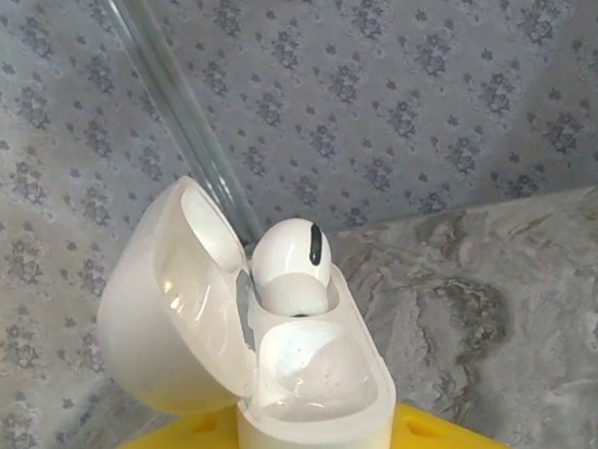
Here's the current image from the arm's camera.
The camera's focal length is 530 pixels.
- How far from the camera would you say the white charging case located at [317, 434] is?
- The depth is 6.2 centimetres.
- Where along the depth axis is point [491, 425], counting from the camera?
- 34.9 centimetres from the camera.
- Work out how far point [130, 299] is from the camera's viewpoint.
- Depth: 6.0 centimetres.
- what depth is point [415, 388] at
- Roughly 40.5 centimetres.
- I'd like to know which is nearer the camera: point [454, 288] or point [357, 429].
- Pretty sure it's point [357, 429].
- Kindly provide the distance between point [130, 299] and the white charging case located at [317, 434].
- About 2.7 centimetres.
